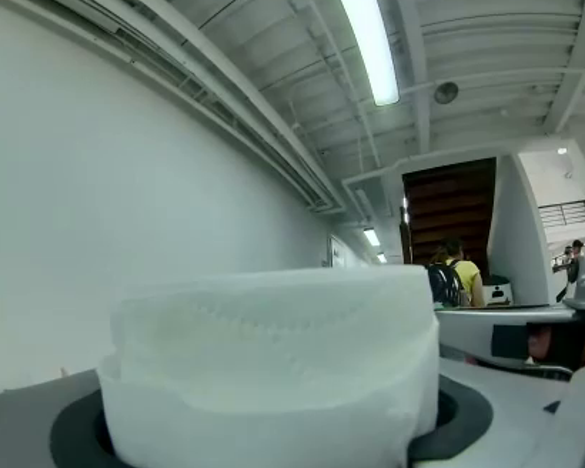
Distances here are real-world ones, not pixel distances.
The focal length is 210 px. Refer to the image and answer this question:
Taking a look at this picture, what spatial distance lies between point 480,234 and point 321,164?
2908 millimetres

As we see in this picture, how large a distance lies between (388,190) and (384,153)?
628 millimetres

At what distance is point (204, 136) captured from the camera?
1.687 meters

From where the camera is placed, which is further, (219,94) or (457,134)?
(457,134)

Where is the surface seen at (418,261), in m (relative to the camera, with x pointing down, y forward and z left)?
(0.478, 3.623, -2.303)

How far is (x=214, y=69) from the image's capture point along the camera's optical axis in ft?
4.867

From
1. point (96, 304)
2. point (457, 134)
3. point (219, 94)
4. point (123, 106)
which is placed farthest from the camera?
point (457, 134)

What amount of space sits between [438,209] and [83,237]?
12.879 ft

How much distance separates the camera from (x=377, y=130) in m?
2.326

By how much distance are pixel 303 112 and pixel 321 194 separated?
120.0 cm

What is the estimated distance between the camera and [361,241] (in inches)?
221.78

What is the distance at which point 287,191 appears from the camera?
9.380 feet

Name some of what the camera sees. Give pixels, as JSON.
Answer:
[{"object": "roll", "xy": [273, 387]}]

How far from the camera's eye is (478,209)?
2853 mm

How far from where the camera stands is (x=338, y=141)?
8.271 feet

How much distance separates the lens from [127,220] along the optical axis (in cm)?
104.4

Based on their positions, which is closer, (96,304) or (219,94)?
(96,304)

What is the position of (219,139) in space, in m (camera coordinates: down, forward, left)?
(-0.881, 1.846, 0.663)
